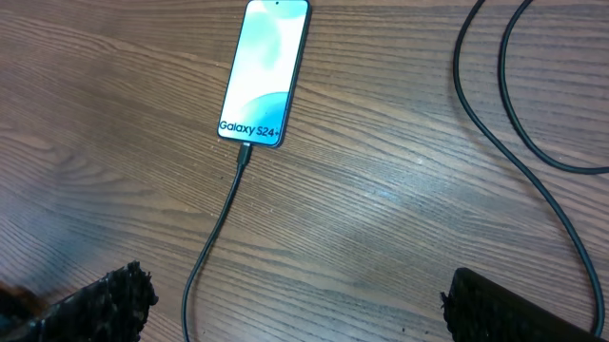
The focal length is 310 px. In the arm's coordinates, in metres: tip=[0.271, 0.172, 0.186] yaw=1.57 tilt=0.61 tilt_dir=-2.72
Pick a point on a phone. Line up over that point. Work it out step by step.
Phone: at (259, 95)
Going straight down, the gripper lands at: (361, 232)
Gap right in the picture ≈ -0.102 m
Gap up in the picture ≈ 0.137 m
Picture right, in the arm's axes = (cos(yaw), sin(yaw)) = (cos(1.57), sin(1.57)) = (0.001, 1.000)
Picture up, in the arm's axes = (-sin(yaw), cos(yaw)) = (-1.000, 0.001)
Move = gap right · picture right + gap up · picture up = -0.102 · (0.001, 1.000) + 0.137 · (-1.000, 0.001) = (-0.137, -0.102) m
New position = tip + move = (0.271, 0.172) + (-0.137, -0.102) = (0.134, 0.070) m
Distance to move = √((-0.137)² + (-0.102)²) = 0.171 m
Lined up already (within 0.02 m)? 0.171 ≥ 0.02, so no
